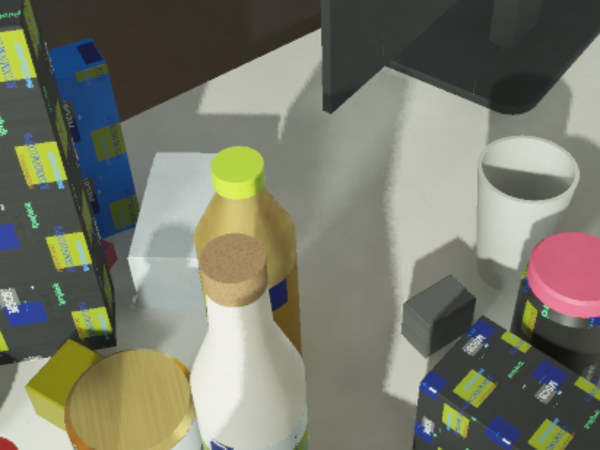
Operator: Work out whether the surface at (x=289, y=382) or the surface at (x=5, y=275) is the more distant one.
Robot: the surface at (x=5, y=275)
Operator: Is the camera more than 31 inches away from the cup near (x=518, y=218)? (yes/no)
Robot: no
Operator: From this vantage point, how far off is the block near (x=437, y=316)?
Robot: 24.3 inches
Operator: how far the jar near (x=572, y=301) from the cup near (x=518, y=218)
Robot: 3.5 inches
